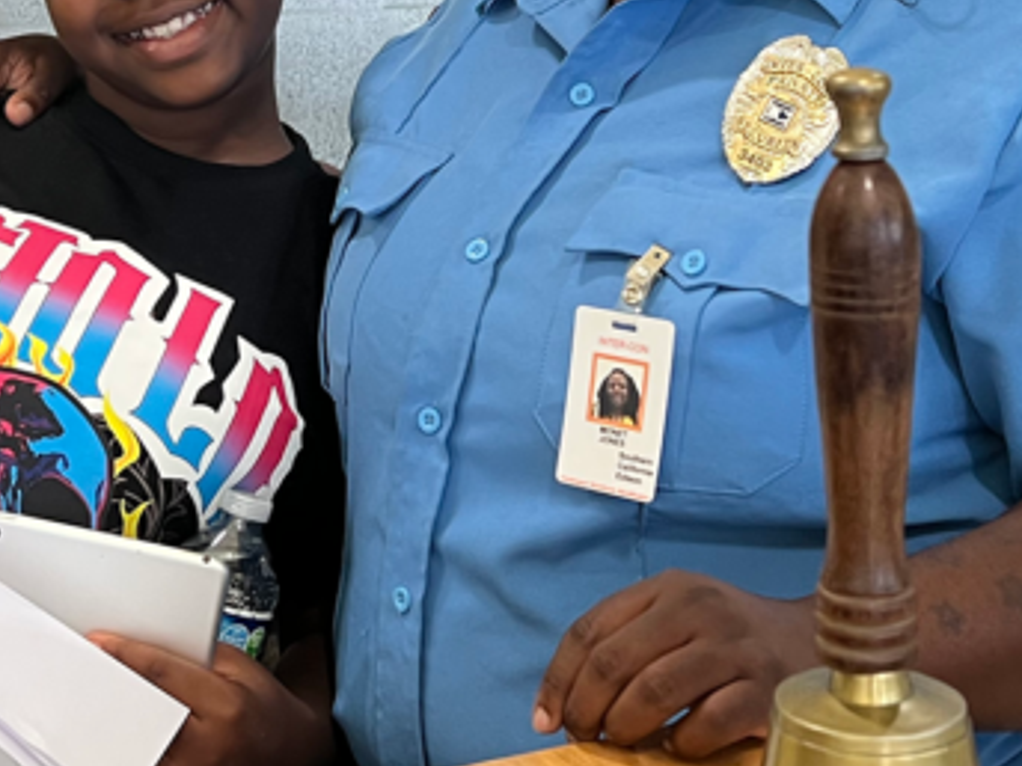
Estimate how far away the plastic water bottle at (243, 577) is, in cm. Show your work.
Opposite edges: (238, 487), (251, 660)
Real size: about 11.2 cm
Apparent size = sqrt((251 - 238)^2 + (660 - 487)^2) = 173 px
Focal length: about 2070 px
Distance = focal length * real size / apparent size = 2070 * 11.2 / 173 = 134.0 cm
